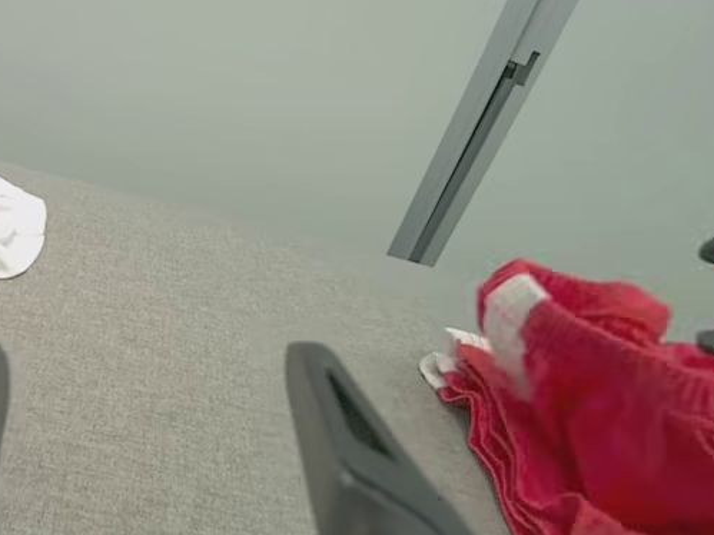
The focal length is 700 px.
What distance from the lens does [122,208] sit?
1.400 ft

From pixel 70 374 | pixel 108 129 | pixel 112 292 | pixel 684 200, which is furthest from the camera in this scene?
pixel 684 200

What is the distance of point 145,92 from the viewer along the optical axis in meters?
0.688

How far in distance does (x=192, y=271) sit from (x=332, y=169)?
419 mm

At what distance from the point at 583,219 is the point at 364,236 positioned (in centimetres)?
24.6

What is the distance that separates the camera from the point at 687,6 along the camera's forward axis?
2.571 feet

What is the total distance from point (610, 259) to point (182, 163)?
50.6 centimetres

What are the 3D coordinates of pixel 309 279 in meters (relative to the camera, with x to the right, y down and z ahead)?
(-0.029, 0.008, 0.426)

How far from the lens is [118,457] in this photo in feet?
0.784

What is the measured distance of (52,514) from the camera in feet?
0.680

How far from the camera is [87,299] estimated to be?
31.3cm

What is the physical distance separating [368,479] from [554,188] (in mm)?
811

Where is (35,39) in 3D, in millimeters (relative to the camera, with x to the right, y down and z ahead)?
(-308, -225, 637)

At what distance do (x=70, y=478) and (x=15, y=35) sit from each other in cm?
55.9

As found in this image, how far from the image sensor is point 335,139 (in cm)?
76.1

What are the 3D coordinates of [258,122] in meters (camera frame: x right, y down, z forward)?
(-0.101, -0.150, 0.732)

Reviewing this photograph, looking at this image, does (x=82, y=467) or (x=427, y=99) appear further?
(x=427, y=99)

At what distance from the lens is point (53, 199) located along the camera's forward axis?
0.403m

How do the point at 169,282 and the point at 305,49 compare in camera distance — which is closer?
the point at 169,282

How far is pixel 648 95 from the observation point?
2.696ft

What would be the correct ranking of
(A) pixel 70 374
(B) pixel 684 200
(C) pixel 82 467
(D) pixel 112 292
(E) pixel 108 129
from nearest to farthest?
1. (C) pixel 82 467
2. (A) pixel 70 374
3. (D) pixel 112 292
4. (E) pixel 108 129
5. (B) pixel 684 200

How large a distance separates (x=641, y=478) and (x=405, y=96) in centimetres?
54.4
